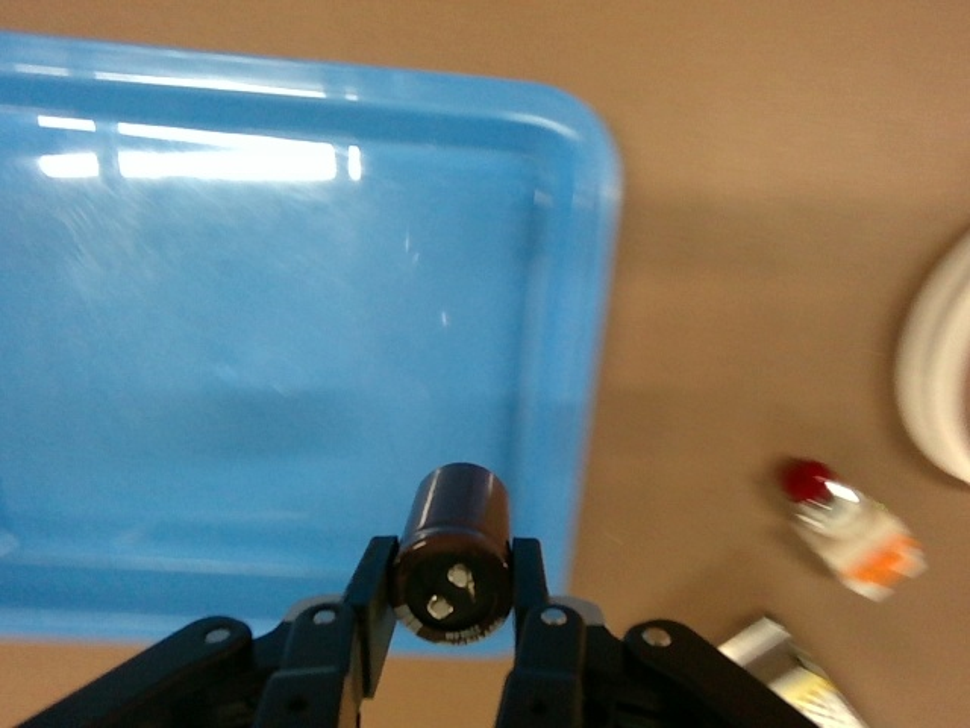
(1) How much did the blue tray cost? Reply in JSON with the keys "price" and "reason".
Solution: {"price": null, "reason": "The photo shows no price for the tray, so its cost can't be told."}
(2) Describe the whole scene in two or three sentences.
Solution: A black two-fingered gripper holds a dark cylindrical part over a shiny blue tray on a brown surface. To the right are a small clear bottle with a red cap and an orange-and-white label, part of a round white object, and a partly hidden item near the gripper. Bright light reflects off the tray.
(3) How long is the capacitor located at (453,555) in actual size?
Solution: Around 5.0 centimetres, longest side.
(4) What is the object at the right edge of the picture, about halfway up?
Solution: It is a round white object with a curved rim, only partly in view, so I can't tell exactly what it is.
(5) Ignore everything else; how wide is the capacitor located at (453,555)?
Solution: 2.6 centimetres
